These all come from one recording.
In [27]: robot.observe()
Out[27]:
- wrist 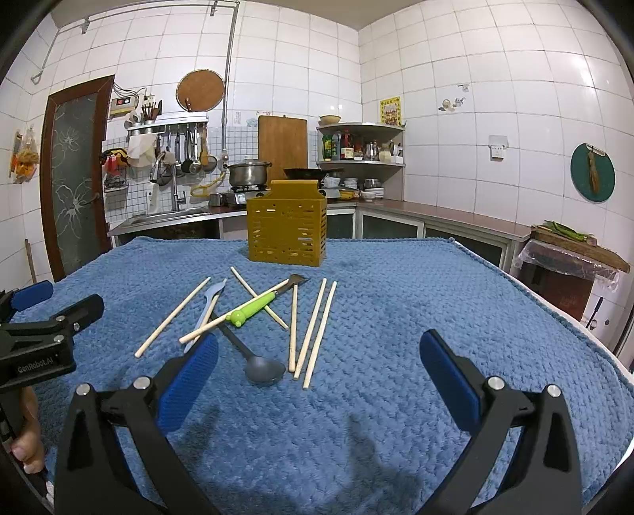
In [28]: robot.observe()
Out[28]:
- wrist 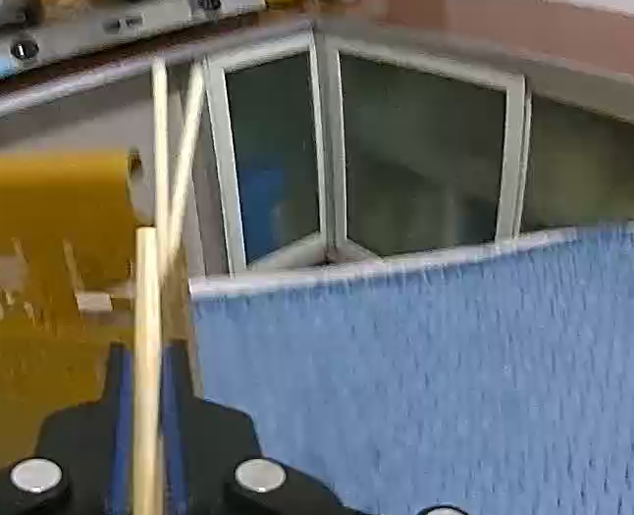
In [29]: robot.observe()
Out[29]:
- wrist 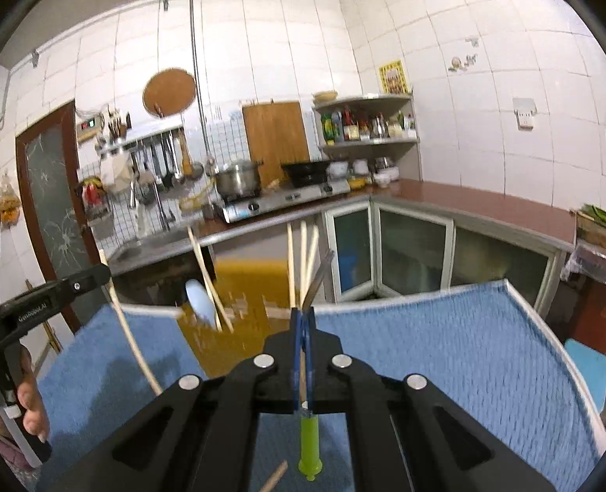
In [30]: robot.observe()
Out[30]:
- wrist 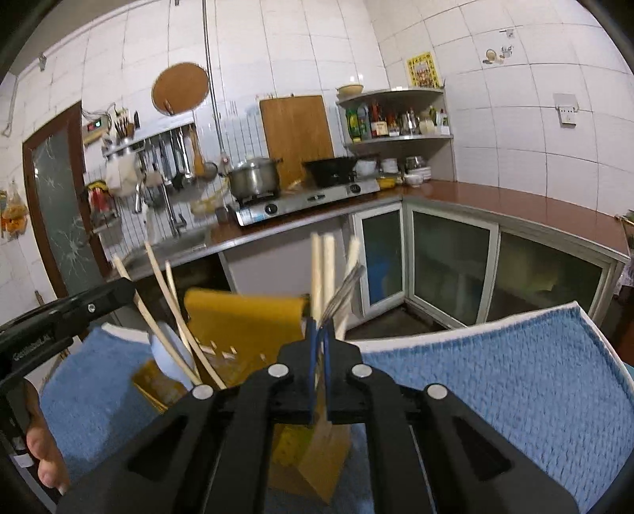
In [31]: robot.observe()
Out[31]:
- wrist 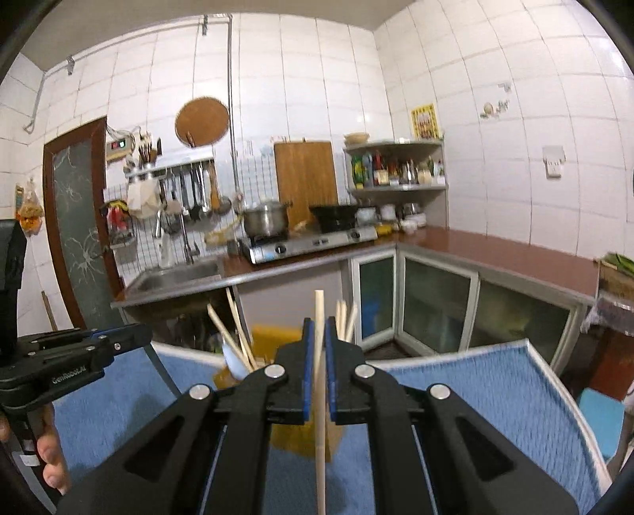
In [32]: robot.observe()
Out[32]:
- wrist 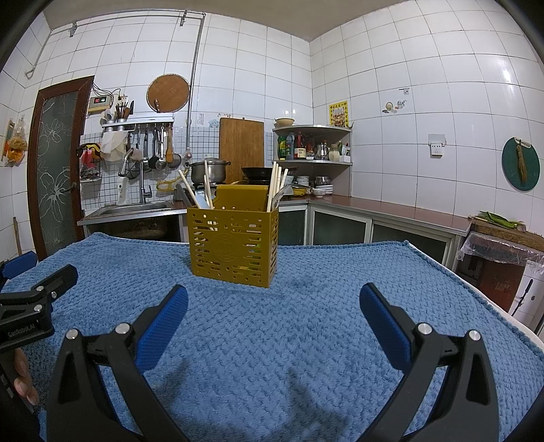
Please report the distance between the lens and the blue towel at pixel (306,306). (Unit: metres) 0.289 m
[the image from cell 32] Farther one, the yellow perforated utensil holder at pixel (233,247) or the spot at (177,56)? the spot at (177,56)
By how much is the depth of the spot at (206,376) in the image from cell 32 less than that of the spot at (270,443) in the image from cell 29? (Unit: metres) 0.049 m
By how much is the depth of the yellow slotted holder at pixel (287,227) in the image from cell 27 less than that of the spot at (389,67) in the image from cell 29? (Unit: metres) 0.923 m
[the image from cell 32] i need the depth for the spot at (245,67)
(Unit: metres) 1.600 m
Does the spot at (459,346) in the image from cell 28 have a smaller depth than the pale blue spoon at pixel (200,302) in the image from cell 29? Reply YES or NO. NO
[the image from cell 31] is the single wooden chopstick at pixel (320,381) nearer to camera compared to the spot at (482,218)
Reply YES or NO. YES
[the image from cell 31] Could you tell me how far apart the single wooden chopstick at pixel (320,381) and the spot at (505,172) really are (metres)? 1.576 m
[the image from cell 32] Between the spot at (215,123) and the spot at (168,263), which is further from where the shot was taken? the spot at (215,123)
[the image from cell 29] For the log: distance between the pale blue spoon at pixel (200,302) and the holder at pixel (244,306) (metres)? 0.060 m
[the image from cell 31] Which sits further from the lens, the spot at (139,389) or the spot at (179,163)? the spot at (179,163)
